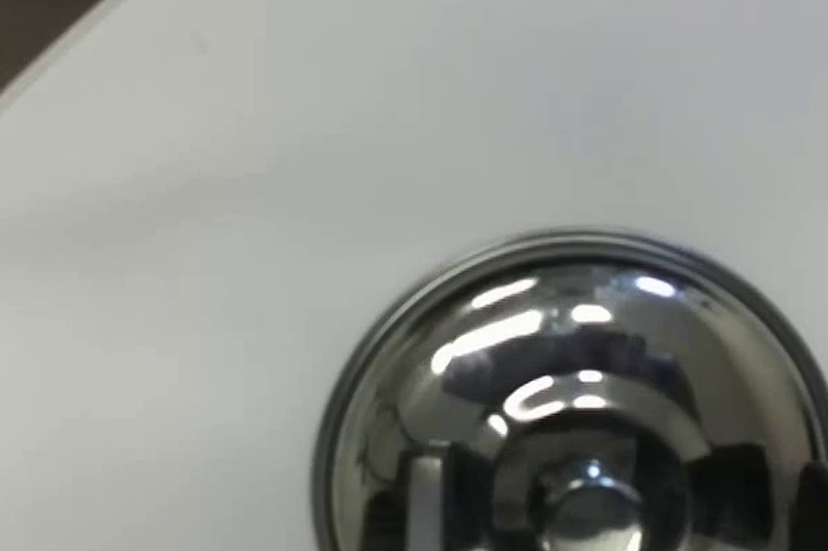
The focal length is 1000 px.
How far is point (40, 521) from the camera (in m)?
0.19
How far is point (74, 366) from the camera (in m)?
0.19
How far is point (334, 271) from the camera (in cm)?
18.2
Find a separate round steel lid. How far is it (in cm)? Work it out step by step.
Position in the image: (582, 404)
Opposite edges: (360, 347), (786, 548)
Size in pixels = √((786 − 360)² + (548 − 347)²) = 471 px
Physical size ≈ 8.4 cm
Distance from the camera = focal length × physical size ÷ size in pixels = 1000 × 8.4 ÷ 471 = 17.8 cm
